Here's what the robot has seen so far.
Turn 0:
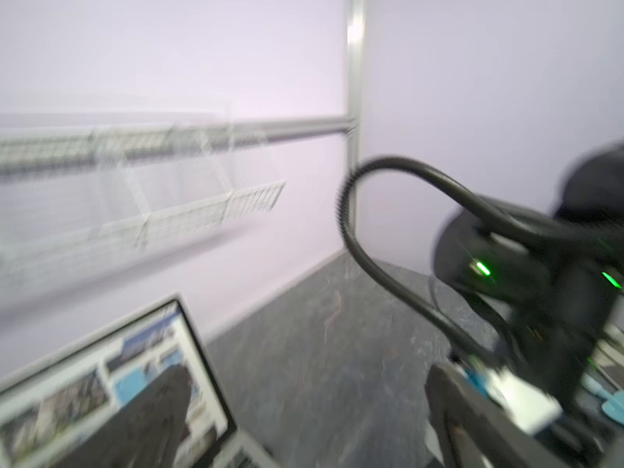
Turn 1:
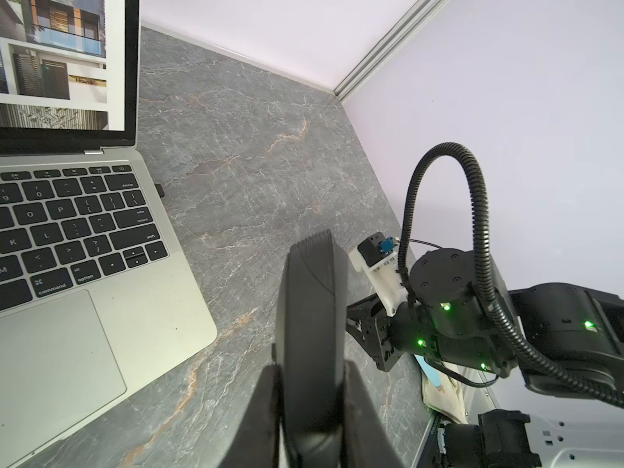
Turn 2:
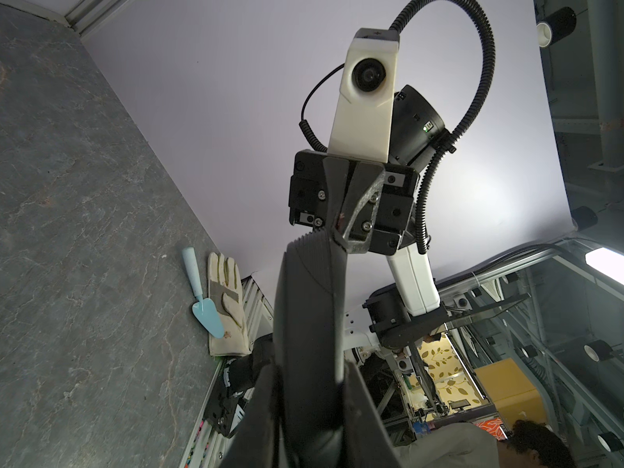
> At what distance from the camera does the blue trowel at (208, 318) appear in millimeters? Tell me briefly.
That's 564 mm.
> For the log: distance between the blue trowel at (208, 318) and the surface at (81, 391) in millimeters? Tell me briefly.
I'd say 253 mm.
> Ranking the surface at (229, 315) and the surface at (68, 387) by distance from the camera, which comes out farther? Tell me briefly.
It would be the surface at (229, 315).
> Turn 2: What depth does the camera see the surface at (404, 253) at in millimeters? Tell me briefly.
Maybe 360 mm.
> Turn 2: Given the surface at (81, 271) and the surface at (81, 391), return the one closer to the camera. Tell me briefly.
Closer: the surface at (81, 391)
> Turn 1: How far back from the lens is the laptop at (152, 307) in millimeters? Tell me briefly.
Looks like 245 mm.
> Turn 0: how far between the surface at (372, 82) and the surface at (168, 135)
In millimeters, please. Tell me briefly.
roughly 591 mm
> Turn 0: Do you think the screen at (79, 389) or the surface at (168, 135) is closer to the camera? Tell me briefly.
The screen at (79, 389), I think.
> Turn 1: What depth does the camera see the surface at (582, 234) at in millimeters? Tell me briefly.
I'd estimate 553 mm.
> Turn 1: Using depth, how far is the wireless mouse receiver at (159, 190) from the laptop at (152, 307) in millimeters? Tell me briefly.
About 122 mm apart.
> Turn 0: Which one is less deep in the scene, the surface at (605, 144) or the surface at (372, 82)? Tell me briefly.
That would be the surface at (605, 144).
